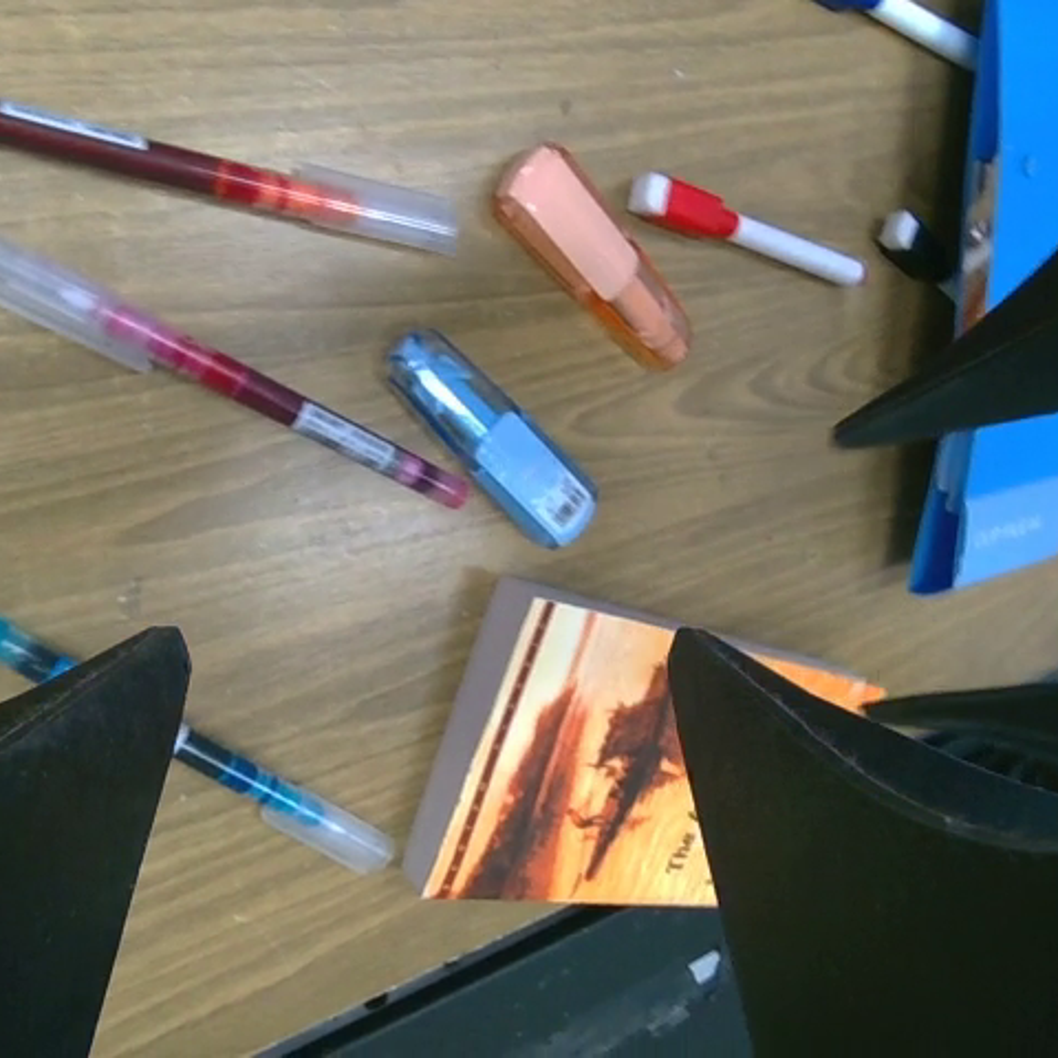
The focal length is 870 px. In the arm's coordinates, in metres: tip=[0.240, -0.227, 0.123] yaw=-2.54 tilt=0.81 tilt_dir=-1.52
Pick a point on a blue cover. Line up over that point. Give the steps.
Blue cover: at (1026, 490)
Spot straight below the gripper: (253, 535)
Offset right in the picture ≈ 0.321 m
Offset up in the picture ≈ -0.007 m, after correcting for the viewing angle (in raw pixels, the point is above the landing spot)
Picture right, in the arm's axes = (cos(yaw), sin(yaw)) = (cos(-2.54), sin(-2.54)) = (-0.824, -0.566)
Picture up, in the arm's axes = (-sin(yaw), cos(yaw)) = (0.566, -0.824)
Move = offset right × picture right + offset up × picture up = 0.321 × (-0.824, -0.566) + (-0.007) × (0.566, -0.824) = (-0.268, -0.176) m
Goal = tip + move = (0.240, -0.227) + (-0.268, -0.176) = (-0.028, -0.403) m
Length of the move = √((-0.268)² + (-0.176)²) = 0.321 m
Already lined up (within 0.02 m)? 0.321 ≥ 0.02, so no
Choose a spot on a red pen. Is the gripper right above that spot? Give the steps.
Red pen: at (347, 203)
Spot straight below the gripper: (253, 535)
Offset right in the picture ≈ 0.028 m
Offset up in the picture ≈ 0.089 m
Picture right, in the arm's axes = (cos(yaw), sin(yaw)) = (cos(-2.54), sin(-2.54)) = (-0.824, -0.566)
Picture up, in the arm's axes = (-sin(yaw), cos(yaw)) = (0.566, -0.824)
Move = offset right × picture right + offset up × picture up = 0.028 × (-0.824, -0.566) + 0.089 × (0.566, -0.824) = (0.027, -0.089) m
Goal = tip + move = (0.240, -0.227) + (0.027, -0.089) = (0.267, -0.316) m
Length of the move = √(0.027² + (-0.089)²) = 0.093 m
Lined up (within 0.02 m)? 0.093 ≥ 0.02, so no
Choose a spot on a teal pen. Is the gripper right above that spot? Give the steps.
Teal pen: at (292, 810)
Spot straight below the gripper: (253, 535)
Offset right in the picture ≈ 0.006 m
Offset up in the picture ≈ -0.084 m
Picture right, in the arm's axes = (cos(yaw), sin(yaw)) = (cos(-2.54), sin(-2.54)) = (-0.824, -0.566)
Picture up, in the arm's axes = (-sin(yaw), cos(yaw)) = (0.566, -0.824)
Move = offset right × picture right + offset up × picture up = 0.006 × (-0.824, -0.566) + (-0.084) × (0.566, -0.824) = (-0.052, 0.066) m
Goal = tip + move = (0.240, -0.227) + (-0.052, 0.066) = (0.188, -0.161) m
Length of the move = √((-0.052)² + 0.066²) = 0.084 m
Lined up (within 0.02 m)? 0.084 ≥ 0.02, so no
